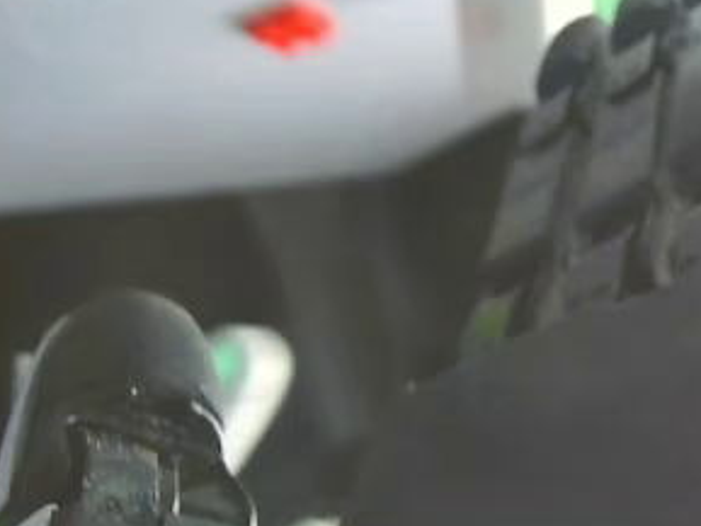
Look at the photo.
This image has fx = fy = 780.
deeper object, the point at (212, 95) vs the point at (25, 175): the point at (25, 175)
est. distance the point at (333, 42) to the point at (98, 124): 0.181 meters
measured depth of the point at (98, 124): 0.605 meters
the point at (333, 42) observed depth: 0.532 meters
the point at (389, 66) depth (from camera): 0.600 meters
